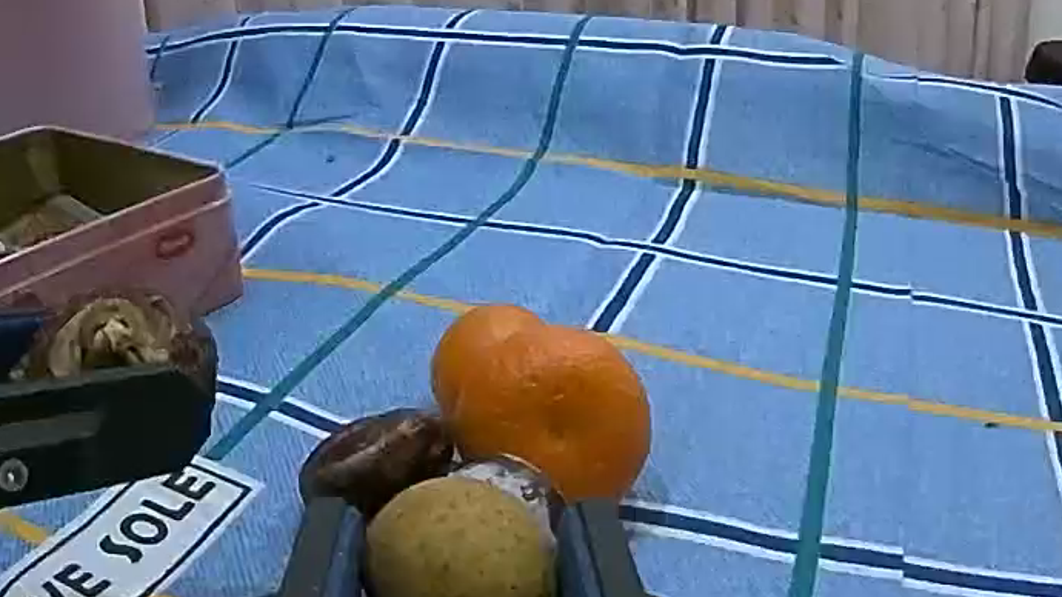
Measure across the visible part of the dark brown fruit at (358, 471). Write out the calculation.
True size ≈ 3.5 cm
Edges: (311, 501), (442, 420)
Apparent size = √((442 − 311)² + (501 − 420)²) = 154 px
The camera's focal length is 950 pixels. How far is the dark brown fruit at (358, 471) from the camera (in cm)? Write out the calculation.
Depth = focal length × true size ÷ apparent size = 950 × 3.5 ÷ 154 = 21.6 cm
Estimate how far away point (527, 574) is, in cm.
11.3
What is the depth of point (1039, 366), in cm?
27.4
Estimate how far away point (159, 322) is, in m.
0.16
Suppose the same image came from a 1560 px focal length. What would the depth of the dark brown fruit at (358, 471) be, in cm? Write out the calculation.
Depth = focal length × true size ÷ apparent size = 1560 × 3.5 ÷ 154 = 35.5 cm
